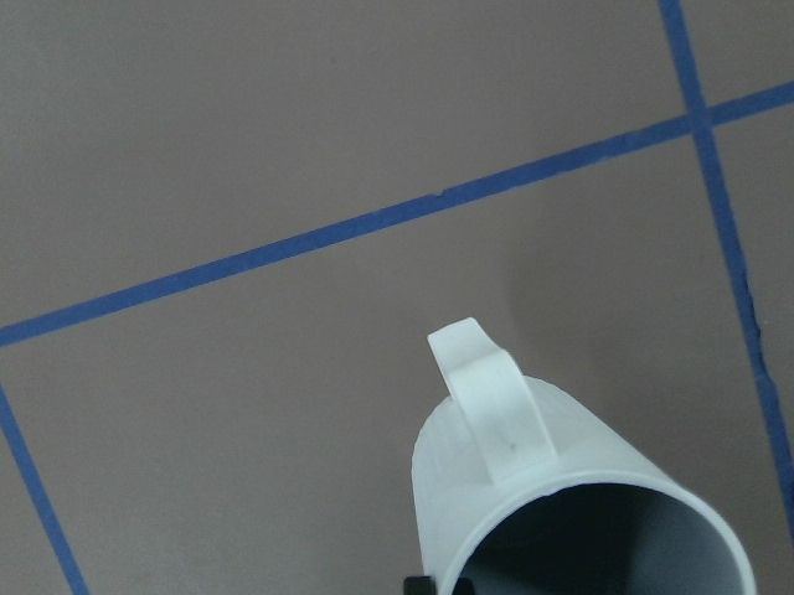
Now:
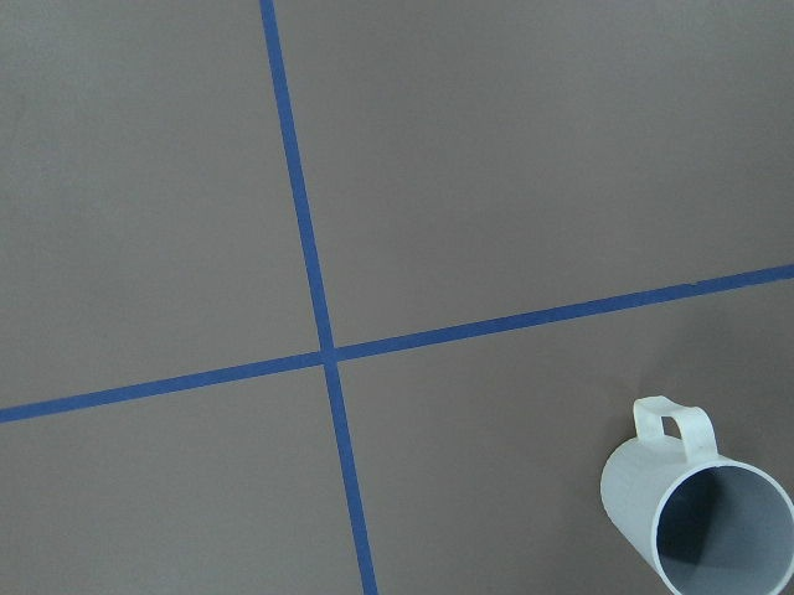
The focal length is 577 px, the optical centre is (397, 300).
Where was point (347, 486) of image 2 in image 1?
[35, 500]
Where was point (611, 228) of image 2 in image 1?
[315, 126]
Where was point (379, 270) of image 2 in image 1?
[14, 225]
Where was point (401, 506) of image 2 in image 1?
[103, 518]
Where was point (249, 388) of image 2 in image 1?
out of view
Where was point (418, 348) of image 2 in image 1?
[85, 323]
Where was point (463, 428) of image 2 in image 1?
[161, 418]
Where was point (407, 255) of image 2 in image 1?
[46, 200]
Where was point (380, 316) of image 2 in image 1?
[28, 287]
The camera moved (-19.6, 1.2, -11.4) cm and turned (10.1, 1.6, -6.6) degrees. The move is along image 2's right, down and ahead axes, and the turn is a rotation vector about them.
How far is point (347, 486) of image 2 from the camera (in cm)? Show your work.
Match in image 1: (35, 500)
Lens distortion: small
Corrected for the turn = (35, 500) rotated by (-10.1, -1.6, 6.6) degrees = (-46, 578)
Disparity in x = -46 - 347 = -393 px
Pixels from centre = -46 - 397 = -443 px
Depth = (focal length * move right - pixels from centre * move ahead) / disparity = (577 * (-19.6) - (-443) * (-11.4)) / (-393) = (-11309.2 - 5050.2) / (-393) = -16359.4 / (-393) = 41.6 cm
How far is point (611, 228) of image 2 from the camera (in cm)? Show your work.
Match in image 1: (315, 126)
Lens distortion: small
Corrected for the turn = (315, 126) rotated by (-10.1, -1.6, 6.6) degrees = (316, 223)
Disparity in x = 316 - 611 = -295 px
Pixels from centre = 316 - 397 = -81 px
Depth = (focal length * move right - pixels from centre * move ahead) / disparity = (577 * (-19.6) - (-81) * (-11.4)) / (-295) = (-11309.2 - 923.4) / (-295) = -12232.6 / (-295) = 41.5 cm
